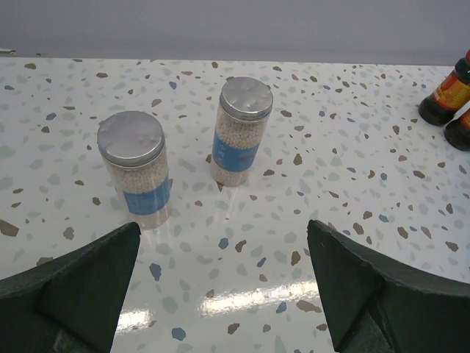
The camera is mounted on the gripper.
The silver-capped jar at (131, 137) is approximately 5 centimeters in width.
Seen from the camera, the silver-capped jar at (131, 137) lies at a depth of 25 centimeters.
